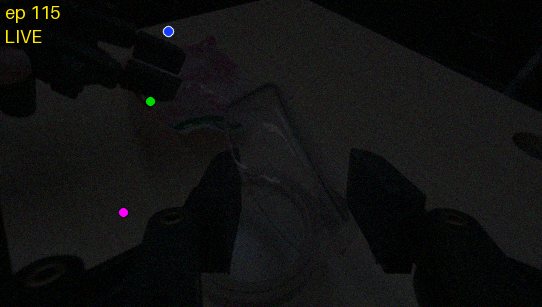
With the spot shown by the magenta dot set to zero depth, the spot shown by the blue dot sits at 23.5 cm.
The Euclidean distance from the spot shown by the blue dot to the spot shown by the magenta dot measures 36.1 cm.
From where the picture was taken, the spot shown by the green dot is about 28.0 cm away.
